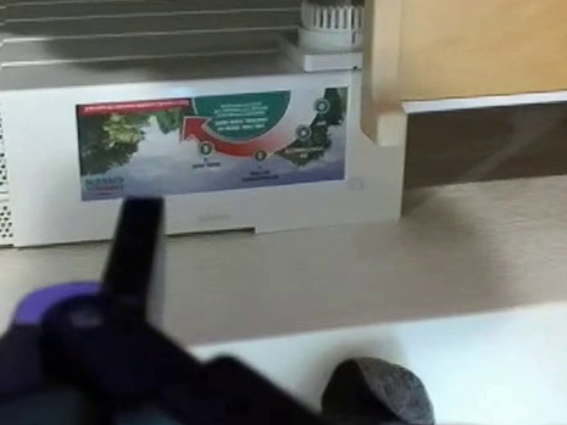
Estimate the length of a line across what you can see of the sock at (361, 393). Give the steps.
Physical size ≈ 6.3 cm
Edges: (322, 396), (425, 389)
Apparent size = √((425 − 322)² + (396 − 389)²) = 103 px
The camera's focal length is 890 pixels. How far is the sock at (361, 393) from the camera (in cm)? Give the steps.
Distance from the camera = focal length × physical size / apparent size = 890 × 6.3 / 103 = 54.4 cm
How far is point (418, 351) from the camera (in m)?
0.562
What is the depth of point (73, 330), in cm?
11.2
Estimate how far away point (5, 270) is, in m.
0.641
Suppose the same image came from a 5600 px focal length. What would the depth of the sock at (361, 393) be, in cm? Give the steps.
Distance from the camera = focal length × physical size / apparent size = 5600 × 6.3 / 103 = 342.5 cm
